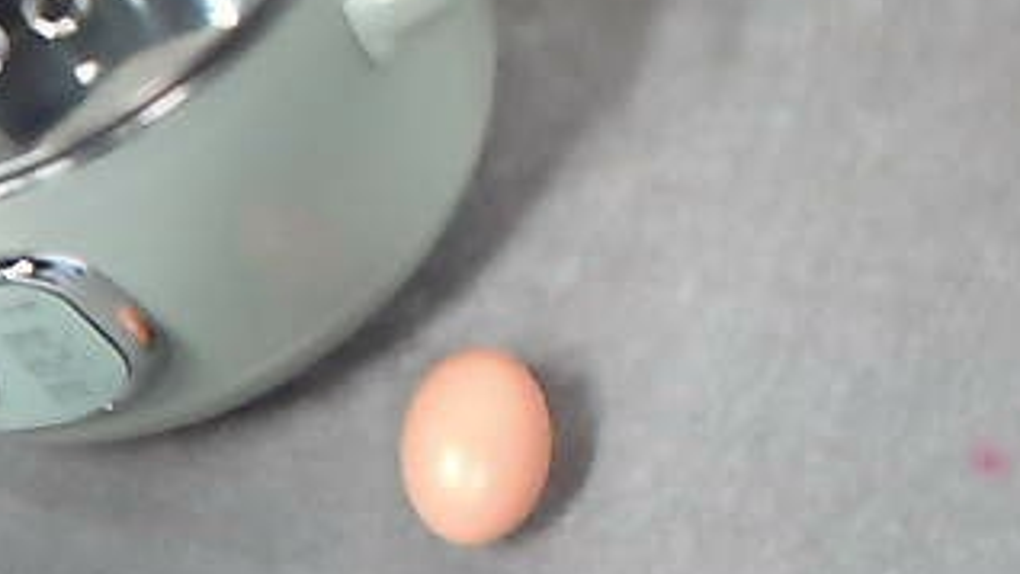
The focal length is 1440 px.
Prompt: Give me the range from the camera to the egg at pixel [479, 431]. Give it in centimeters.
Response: Roughly 39.8 cm from the viewpoint.

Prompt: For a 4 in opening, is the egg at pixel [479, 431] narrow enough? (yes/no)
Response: yes

